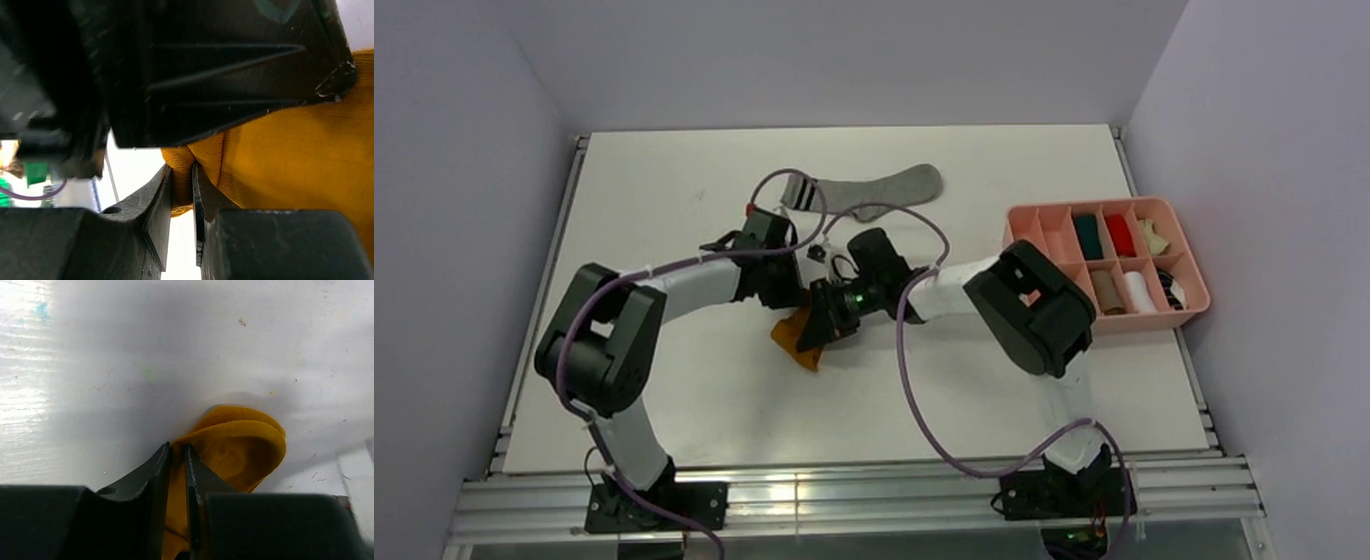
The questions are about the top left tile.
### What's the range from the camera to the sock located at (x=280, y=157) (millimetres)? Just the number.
108

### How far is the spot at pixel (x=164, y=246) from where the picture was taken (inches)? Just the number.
3.8

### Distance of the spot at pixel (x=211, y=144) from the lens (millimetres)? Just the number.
132

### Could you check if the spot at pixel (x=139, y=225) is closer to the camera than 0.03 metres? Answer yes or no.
No

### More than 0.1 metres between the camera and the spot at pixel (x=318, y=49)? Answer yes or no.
No

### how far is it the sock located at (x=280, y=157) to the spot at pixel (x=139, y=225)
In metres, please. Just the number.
0.077

